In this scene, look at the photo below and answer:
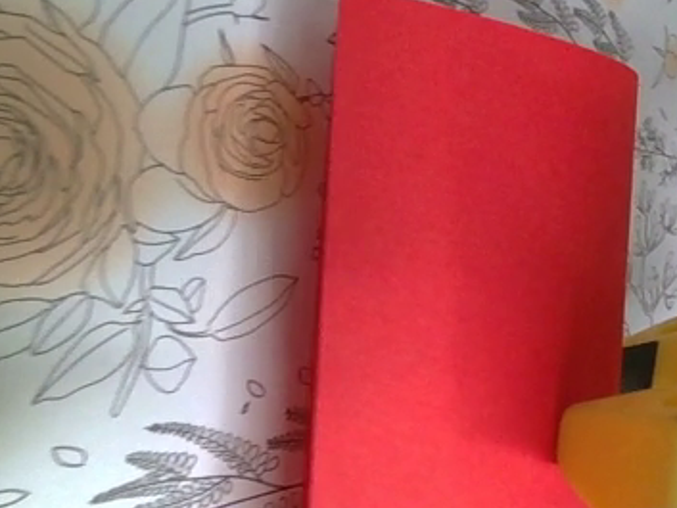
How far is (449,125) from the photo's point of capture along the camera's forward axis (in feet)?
0.441

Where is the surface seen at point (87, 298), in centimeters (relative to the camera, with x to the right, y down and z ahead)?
(-3.8, 0.7, 12.0)

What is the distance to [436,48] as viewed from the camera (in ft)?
0.437

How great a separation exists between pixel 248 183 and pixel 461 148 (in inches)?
1.54

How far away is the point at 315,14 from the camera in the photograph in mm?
145

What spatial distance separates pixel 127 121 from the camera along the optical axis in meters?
0.122

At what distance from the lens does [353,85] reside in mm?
131

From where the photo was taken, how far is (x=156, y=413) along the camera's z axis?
12.9 cm

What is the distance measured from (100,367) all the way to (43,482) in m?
0.019

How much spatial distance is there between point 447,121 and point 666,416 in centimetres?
6.6

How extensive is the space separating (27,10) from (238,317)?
0.059 meters

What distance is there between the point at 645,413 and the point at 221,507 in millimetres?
80

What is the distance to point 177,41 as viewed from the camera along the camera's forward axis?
0.415 ft

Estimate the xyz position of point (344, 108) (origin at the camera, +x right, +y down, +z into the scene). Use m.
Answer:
(0.001, -0.025, 0.131)

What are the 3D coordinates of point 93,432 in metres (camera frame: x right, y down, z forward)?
(-0.038, 0.028, 0.122)

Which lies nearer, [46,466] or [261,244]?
[46,466]

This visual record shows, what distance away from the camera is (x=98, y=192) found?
0.120 metres

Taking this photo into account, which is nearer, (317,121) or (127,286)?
(127,286)

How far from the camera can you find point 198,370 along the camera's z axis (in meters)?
0.134

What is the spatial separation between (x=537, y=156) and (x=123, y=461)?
94 mm
